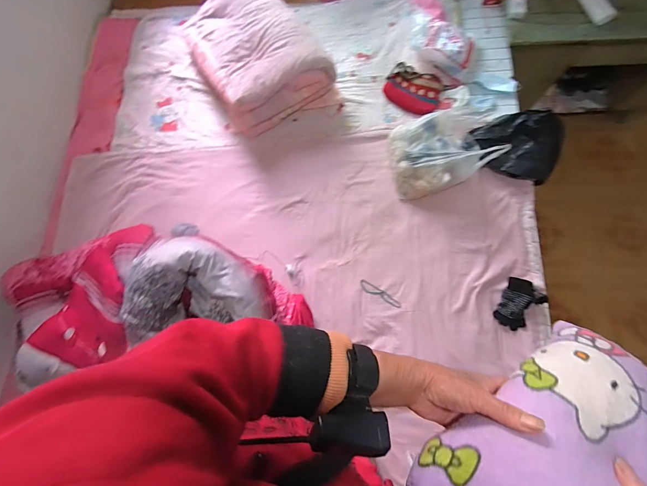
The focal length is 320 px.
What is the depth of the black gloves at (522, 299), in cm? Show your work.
Opposite edges: (532, 282), (509, 329)
Real size ≈ 17.6 cm
Size in the image = √((532 - 509)² + (329 - 282)²) = 52 px
Distance from the camera = focal length × real size / size in the image = 320 × 17.6 / 52 = 108.3 cm
